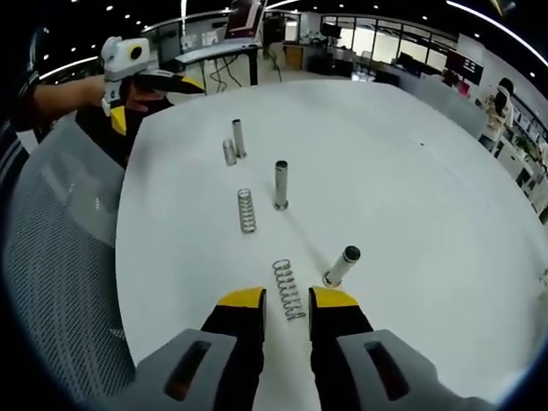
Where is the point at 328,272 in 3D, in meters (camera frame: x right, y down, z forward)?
(0.048, 0.060, 0.158)

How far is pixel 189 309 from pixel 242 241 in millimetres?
84

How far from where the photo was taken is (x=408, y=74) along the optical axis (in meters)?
2.648

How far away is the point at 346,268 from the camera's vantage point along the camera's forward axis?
118 millimetres

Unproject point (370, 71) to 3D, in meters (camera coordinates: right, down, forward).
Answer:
(2.455, -3.504, 3.529)

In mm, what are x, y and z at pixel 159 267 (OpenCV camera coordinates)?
(-116, 62, 160)

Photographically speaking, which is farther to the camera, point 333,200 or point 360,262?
point 333,200

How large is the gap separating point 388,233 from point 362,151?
0.520 feet

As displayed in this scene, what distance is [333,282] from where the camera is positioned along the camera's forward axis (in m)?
0.145

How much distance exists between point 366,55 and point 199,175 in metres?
5.624

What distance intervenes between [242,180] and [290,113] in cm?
23.1

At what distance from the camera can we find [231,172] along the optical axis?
0.248 metres

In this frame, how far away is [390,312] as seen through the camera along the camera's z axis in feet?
0.415

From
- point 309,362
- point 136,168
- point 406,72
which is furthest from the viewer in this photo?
point 406,72

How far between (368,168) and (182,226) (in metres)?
0.260

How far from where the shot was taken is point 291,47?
3488 mm

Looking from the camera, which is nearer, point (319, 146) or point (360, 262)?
point (360, 262)

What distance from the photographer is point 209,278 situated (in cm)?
15.5

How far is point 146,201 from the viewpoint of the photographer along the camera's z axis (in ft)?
0.717

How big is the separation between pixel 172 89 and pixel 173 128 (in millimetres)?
130

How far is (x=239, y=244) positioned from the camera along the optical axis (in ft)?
0.586

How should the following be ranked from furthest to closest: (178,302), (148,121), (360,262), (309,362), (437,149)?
(148,121)
(437,149)
(360,262)
(178,302)
(309,362)

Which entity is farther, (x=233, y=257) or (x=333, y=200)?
(x=333, y=200)
